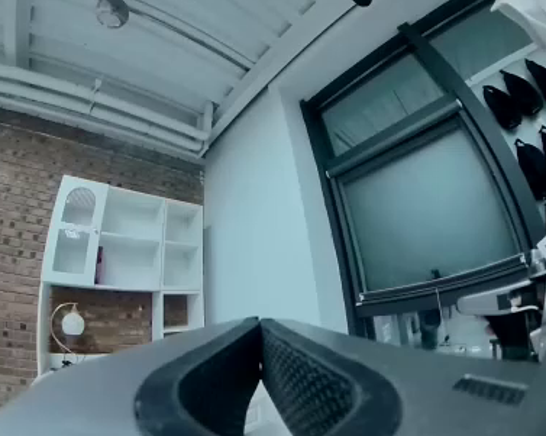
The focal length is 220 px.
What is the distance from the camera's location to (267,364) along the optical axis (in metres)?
0.096

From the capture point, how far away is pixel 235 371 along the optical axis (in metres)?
0.082

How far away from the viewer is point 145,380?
0.051 meters

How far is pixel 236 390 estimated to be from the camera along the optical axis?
0.081m

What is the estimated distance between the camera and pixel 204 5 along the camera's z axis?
1.155 meters

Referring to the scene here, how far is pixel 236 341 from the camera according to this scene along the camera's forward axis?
84 millimetres

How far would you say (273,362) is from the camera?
0.092 metres

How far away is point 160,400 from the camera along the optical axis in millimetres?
45
